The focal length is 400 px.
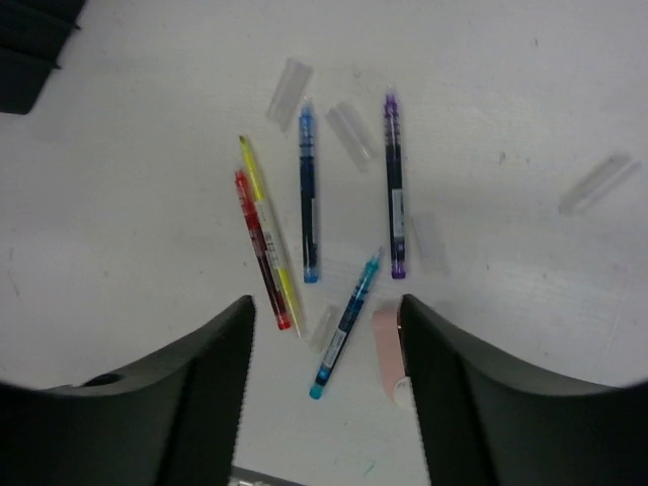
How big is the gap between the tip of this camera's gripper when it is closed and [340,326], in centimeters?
13.2

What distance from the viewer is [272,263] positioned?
0.913ft

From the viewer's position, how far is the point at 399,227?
0.25m

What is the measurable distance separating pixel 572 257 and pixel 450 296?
77 millimetres

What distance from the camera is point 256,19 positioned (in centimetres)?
25.4

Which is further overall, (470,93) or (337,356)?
(337,356)

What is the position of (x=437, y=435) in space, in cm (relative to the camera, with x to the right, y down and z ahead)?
(2.9, 5.1, 10.8)

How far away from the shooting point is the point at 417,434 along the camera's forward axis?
285 mm

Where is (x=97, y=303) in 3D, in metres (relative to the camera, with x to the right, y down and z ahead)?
(-0.193, 0.045, 0.326)

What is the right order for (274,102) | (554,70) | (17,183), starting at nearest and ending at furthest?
(554,70), (274,102), (17,183)

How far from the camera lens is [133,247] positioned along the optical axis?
1.009 feet

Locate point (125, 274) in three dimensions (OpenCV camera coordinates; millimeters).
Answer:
(-164, 20, 314)

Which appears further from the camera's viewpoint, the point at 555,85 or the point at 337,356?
the point at 337,356

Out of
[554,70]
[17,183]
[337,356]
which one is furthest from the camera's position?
[17,183]

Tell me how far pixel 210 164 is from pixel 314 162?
7.6cm

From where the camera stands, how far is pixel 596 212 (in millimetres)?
233

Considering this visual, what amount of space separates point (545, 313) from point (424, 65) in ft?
0.56

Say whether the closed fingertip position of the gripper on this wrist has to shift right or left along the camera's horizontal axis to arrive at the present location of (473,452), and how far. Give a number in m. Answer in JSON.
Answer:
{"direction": "right", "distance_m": 0.031}

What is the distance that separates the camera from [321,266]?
0.908ft

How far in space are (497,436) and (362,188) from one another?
0.20 metres

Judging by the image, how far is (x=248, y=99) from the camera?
26.5 cm

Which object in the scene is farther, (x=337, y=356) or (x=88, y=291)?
(x=88, y=291)

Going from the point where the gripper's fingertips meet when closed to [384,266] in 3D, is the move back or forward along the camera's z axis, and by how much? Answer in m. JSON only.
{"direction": "forward", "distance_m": 0.118}

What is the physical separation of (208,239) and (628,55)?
0.926 feet

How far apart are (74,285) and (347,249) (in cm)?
23.3

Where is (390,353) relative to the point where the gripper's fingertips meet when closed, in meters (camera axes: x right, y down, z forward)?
(0.039, 0.049, 0.105)

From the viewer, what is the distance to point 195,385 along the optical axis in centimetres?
8.9
